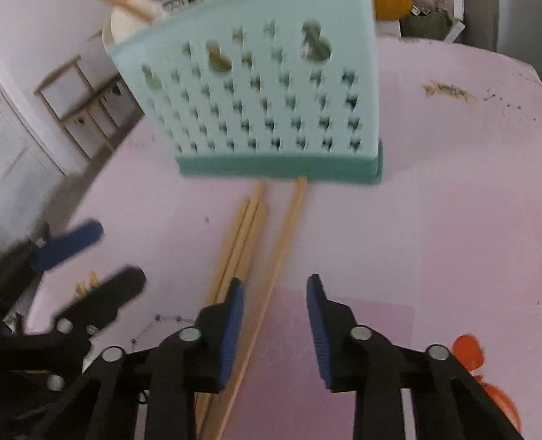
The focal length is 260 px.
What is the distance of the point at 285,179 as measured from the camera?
20.5cm

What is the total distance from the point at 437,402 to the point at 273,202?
0.17 metres

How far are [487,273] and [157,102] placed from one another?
25.8 centimetres

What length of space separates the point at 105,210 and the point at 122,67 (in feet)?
0.55

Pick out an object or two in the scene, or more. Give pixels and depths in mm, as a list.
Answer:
- holder [268,110]: 158 mm

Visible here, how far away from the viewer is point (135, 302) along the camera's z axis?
17.5 cm

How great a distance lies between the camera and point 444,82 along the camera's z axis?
24.1cm

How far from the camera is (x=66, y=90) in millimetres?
1186

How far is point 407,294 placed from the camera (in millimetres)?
131

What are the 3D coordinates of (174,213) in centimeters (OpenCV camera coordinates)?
(-8.3, -0.5, 21.8)

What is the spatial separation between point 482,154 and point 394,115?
94mm

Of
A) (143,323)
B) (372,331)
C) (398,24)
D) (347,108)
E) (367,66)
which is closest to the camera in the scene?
(372,331)

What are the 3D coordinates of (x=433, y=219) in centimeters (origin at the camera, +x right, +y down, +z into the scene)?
(10.8, -0.1, 15.2)

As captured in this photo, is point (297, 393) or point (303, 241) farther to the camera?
point (303, 241)

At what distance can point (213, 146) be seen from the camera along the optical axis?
204mm

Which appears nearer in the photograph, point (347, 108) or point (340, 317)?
point (340, 317)

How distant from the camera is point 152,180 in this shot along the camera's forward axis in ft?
0.85

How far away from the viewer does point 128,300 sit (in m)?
0.12
